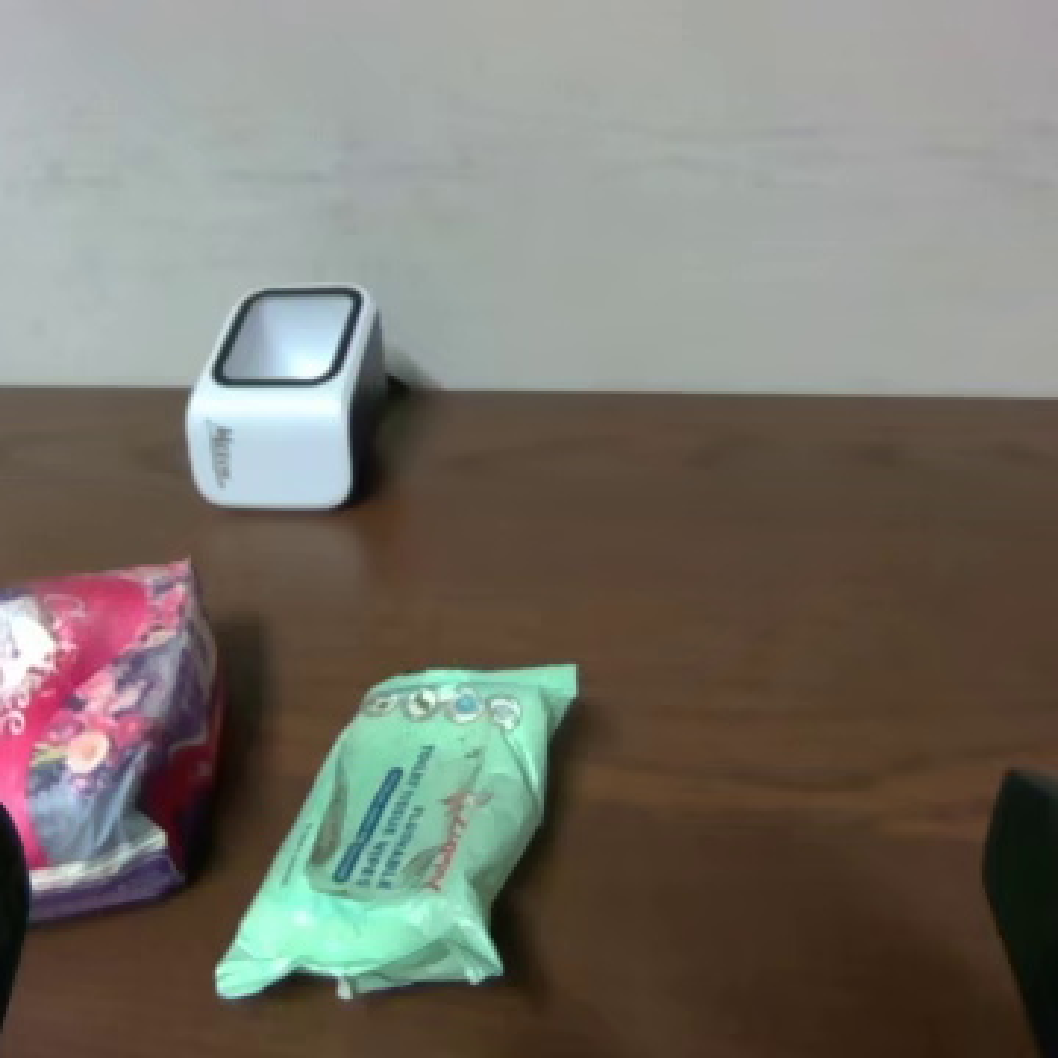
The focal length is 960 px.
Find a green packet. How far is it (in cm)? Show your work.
Position in the image: (418, 818)
Opposite edges: (352, 994), (439, 671)
Size in pixels = √((439 - 352)² + (994 - 671)²) = 335 px
Real size ≈ 10.7 cm
Depth = focal length · real size / size in pixels = 960 · 10.7 / 335 = 30.7 cm
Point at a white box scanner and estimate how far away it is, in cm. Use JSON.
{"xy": [295, 383], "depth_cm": 47.9}
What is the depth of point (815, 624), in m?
0.392
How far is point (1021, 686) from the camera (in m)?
0.353
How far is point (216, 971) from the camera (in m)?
0.275
